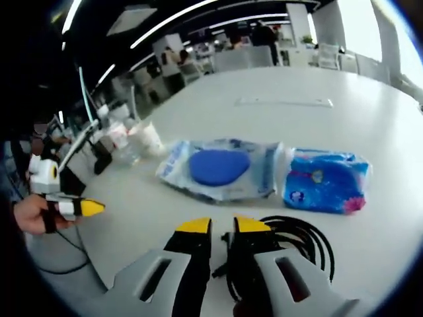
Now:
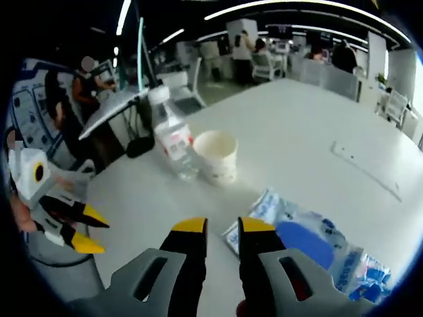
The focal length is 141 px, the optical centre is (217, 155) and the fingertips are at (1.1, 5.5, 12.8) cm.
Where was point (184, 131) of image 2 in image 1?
[121, 128]
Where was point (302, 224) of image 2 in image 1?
[211, 149]
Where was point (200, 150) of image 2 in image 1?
[132, 133]
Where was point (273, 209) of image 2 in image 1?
[186, 149]
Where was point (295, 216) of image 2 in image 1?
[205, 147]
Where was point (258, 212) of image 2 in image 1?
[175, 153]
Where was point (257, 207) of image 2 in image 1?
[173, 150]
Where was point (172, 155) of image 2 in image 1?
[119, 145]
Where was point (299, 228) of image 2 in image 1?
[209, 152]
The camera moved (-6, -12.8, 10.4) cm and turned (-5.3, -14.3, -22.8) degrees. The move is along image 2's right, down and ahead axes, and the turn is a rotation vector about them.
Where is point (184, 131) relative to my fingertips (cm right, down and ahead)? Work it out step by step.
Match in image 1: (121, 128)
Lens distortion: too large to triangulate
Estimated depth ~ 21.0 cm
Right of the camera ~ -5.2 cm
Down from the camera ~ -3.6 cm
From the fingertips = (right, down, depth) - fingertips = (-5.2, -3.6, 21.0) - (1.1, 5.5, 12.8) = (-6.3, -9.1, 8.2) cm
Between the fingers? no
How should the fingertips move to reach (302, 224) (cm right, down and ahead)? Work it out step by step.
Match in image 1: (211, 149)
Lens distortion: too large to triangulate
Estimated depth ~ 16.0 cm
Right of the camera ~ 12.3 cm
Down from the camera ~ 10.1 cm
From the fingertips = (right, down, depth) - fingertips = (12.3, 10.1, 16.0) - (1.1, 5.5, 12.8) = (11.2, 4.6, 3.2) cm
Between the fingers? no
